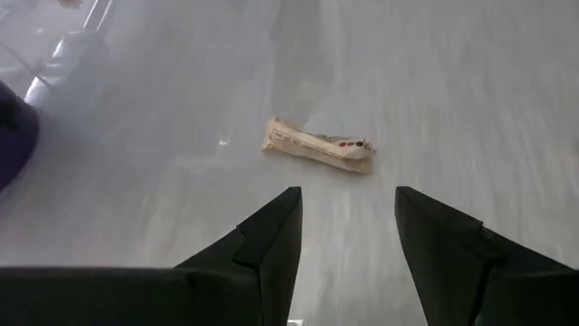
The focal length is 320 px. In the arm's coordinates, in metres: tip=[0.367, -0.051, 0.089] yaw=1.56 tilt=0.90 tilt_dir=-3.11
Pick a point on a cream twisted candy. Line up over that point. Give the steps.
Cream twisted candy: pixel (317, 147)
Going straight down, the gripper lands at: (346, 263)
Error right in the image ≈ -0.016 m
Error up in the image ≈ 0.065 m
Image right, in the arm's axes = (cos(yaw), sin(yaw)) = (cos(1.56), sin(1.56)) = (0.011, 1.000)
Image up, in the arm's axes = (-sin(yaw), cos(yaw)) = (-1.000, 0.011)
Move = error right × image right + error up × image up = -0.016 × (0.011, 1.000) + 0.065 × (-1.000, 0.011) = (-0.065, -0.015) m
Target = tip + move = (0.367, -0.051) + (-0.065, -0.015) = (0.302, -0.066) m
Length of the move = √((-0.065)² + (-0.015)²) = 0.067 m
Lined up already (within 0.02 m)? 0.067 ≥ 0.02, so no
